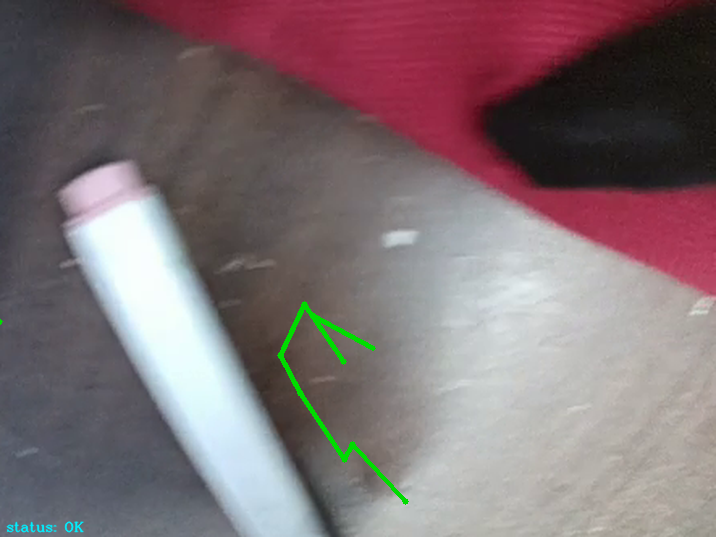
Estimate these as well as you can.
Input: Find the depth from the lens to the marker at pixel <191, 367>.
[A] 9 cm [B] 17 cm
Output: [A]
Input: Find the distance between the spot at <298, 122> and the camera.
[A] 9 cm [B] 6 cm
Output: [A]
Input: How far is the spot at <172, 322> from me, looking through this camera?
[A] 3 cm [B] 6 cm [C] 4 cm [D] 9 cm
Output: [D]
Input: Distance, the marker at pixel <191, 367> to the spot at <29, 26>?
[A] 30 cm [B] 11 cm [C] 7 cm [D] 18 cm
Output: [C]
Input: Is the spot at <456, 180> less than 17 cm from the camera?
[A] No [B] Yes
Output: [B]
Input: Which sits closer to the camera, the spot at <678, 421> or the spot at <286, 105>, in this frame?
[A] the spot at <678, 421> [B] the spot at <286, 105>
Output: [B]
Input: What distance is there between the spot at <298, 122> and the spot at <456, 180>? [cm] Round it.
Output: 3 cm
